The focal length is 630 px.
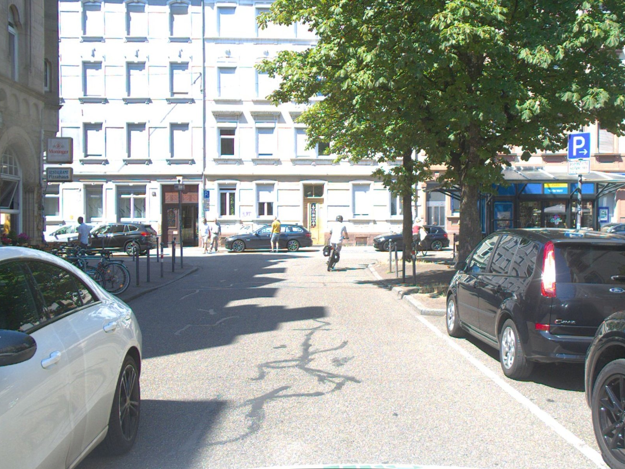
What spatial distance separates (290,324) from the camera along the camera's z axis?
10.2 m

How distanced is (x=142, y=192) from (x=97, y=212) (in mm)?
3123

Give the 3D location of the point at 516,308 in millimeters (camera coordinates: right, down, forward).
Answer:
(2097, 721, 6400)

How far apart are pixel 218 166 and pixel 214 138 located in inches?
65.6

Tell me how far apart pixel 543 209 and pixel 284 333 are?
1402 centimetres

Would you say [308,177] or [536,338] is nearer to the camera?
[536,338]

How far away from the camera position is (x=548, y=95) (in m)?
11.7

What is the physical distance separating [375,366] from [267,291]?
8.26 meters

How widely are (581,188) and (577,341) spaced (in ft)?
52.0

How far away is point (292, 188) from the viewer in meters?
39.6

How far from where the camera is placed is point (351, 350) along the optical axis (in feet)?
26.5

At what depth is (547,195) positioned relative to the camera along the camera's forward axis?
20408 millimetres

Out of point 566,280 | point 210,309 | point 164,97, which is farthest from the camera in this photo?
point 164,97

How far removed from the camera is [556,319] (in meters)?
6.25

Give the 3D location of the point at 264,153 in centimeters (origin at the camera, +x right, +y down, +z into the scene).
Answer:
(-300, -486, 3967)

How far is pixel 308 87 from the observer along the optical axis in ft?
52.7

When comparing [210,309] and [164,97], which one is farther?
[164,97]

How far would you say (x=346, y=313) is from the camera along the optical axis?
1154 centimetres

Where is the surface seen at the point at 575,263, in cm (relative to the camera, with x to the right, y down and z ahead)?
(266, 28, 628)

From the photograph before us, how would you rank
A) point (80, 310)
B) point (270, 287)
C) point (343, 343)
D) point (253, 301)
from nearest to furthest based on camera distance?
point (80, 310), point (343, 343), point (253, 301), point (270, 287)

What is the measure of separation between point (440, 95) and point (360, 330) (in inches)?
260

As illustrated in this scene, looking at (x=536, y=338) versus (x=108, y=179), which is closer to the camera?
(x=536, y=338)

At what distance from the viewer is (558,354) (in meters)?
6.10
